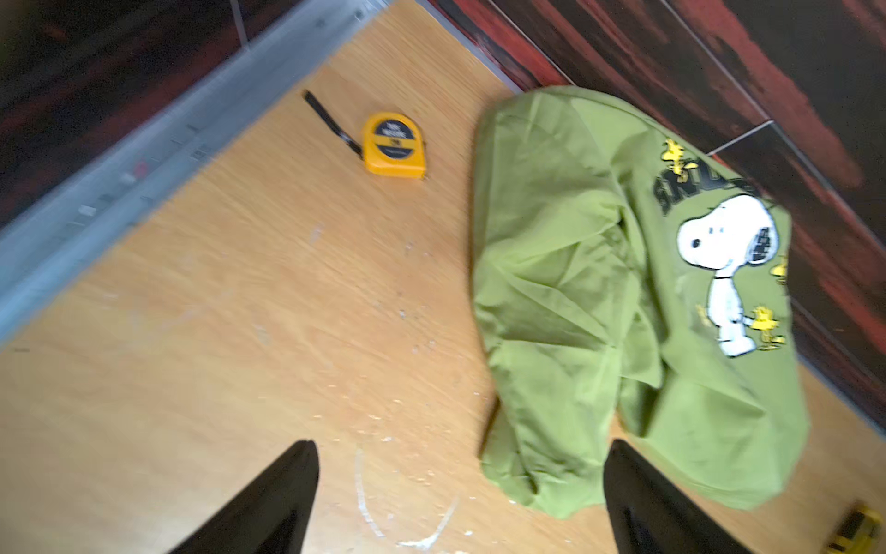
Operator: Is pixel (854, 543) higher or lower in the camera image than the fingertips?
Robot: lower
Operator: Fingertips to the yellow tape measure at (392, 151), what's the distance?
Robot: roughly 0.276 m
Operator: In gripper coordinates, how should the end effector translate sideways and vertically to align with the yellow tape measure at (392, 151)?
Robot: left: 0.058 m and up: 0.059 m
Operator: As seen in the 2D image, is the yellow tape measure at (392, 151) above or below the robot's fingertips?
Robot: above
